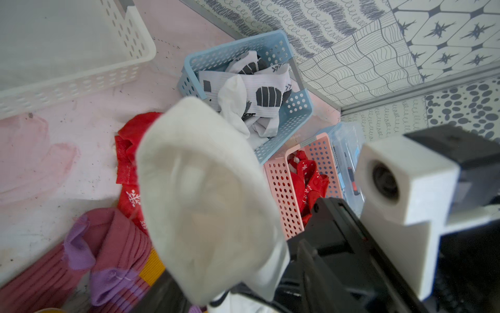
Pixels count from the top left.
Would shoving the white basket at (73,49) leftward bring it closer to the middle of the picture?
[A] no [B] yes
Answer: [A] no
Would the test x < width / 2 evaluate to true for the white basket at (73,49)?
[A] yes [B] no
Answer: [A] yes
